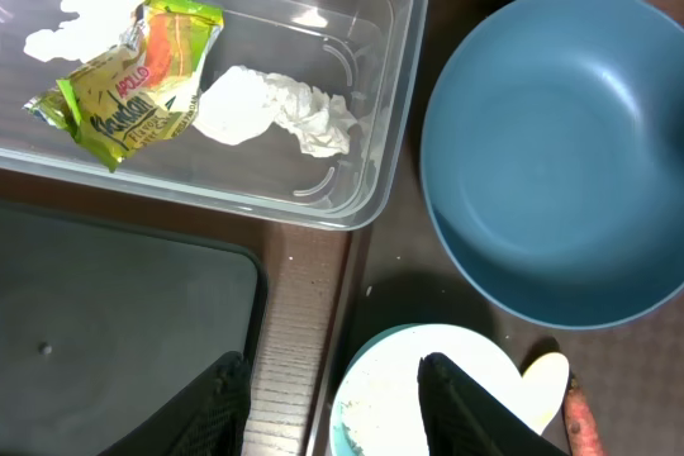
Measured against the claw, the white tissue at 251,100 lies left.
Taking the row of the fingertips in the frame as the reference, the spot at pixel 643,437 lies below it.
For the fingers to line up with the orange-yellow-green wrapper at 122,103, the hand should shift 11 centimeters to the left.
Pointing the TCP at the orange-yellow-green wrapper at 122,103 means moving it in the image up.
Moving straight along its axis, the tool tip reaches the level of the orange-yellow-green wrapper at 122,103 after 15 centimeters.
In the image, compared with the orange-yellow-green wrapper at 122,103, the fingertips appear lower.
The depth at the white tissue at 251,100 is 24 centimeters.
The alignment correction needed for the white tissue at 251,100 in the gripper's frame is 5 centimeters to the left and 3 centimeters up.
